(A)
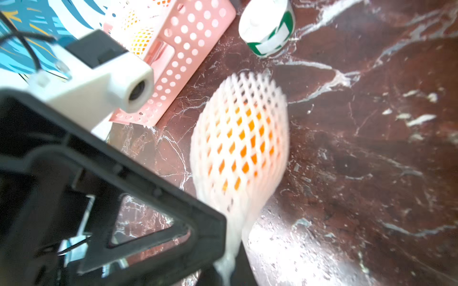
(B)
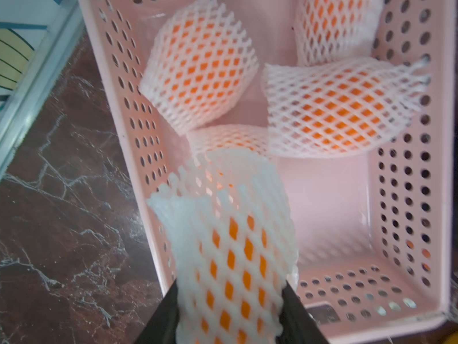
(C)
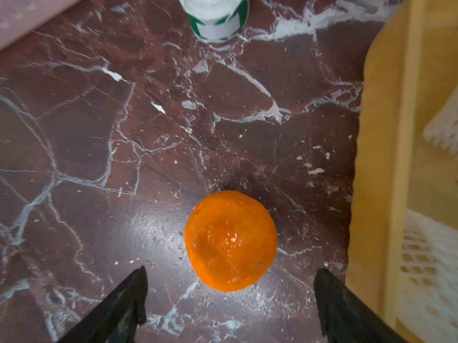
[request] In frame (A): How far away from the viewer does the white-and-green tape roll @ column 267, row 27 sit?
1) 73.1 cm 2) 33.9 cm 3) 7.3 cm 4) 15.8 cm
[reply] 4
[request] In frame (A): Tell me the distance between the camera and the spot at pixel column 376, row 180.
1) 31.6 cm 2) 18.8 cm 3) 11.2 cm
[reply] 3
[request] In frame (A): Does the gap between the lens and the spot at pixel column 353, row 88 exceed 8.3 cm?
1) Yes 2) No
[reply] 1
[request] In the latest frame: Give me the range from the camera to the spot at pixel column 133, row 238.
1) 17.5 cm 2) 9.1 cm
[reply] 1
